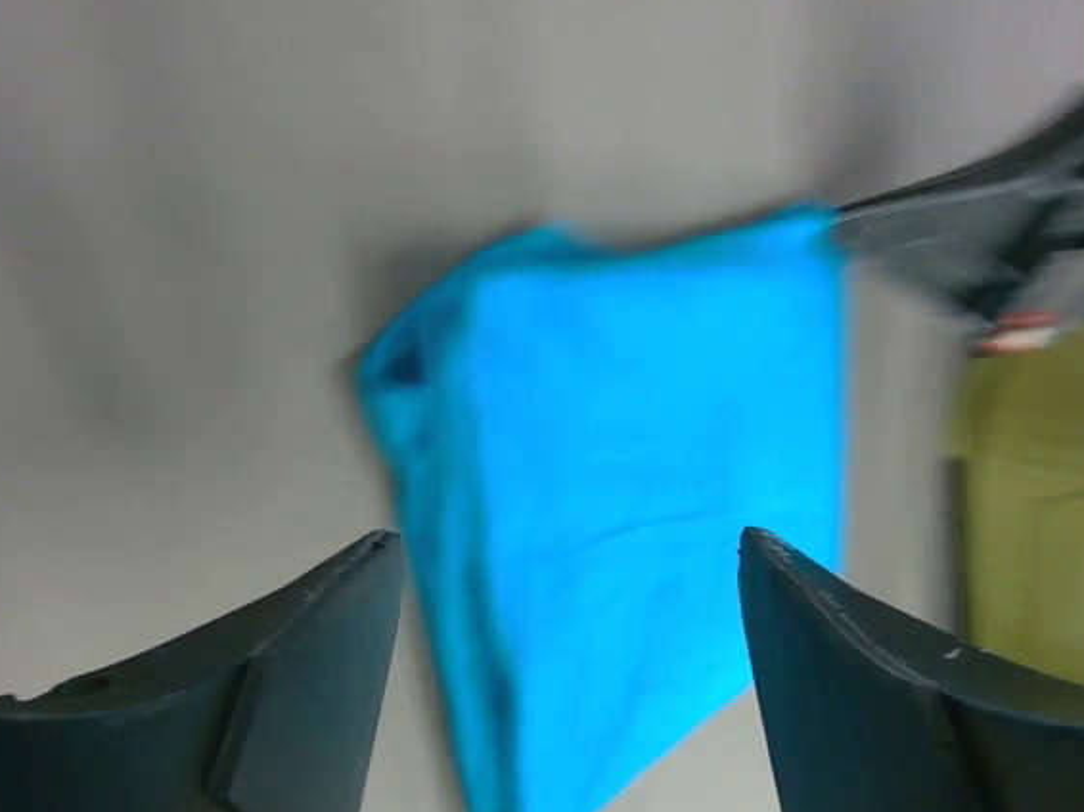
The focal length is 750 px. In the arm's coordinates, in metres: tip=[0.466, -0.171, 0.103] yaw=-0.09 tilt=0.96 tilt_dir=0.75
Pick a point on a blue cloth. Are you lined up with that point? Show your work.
Blue cloth: pixel (588, 412)
Going straight down, the gripper lands at: (364, 474)
Offset right in the image: about 0.065 m
Offset up in the image: about 0.012 m
Image right, in the arm's axes = (cos(yaw), sin(yaw)) = (cos(-0.09), sin(-0.09)) = (0.996, -0.090)
Image up, in the arm's axes = (-sin(yaw), cos(yaw)) = (0.090, 0.996)
Move = offset right * image right + offset up * image up = 0.065 * (0.996, -0.090) + 0.012 * (0.090, 0.996) = (0.066, 0.006) m
New position = tip + move = (0.466, -0.171) + (0.066, 0.006) = (0.532, -0.165) m
Length of the move = sqrt(0.066^2 + 0.006^2) = 0.066 m
Lined up (within 0.02 m)? 0.066 >= 0.02, so no
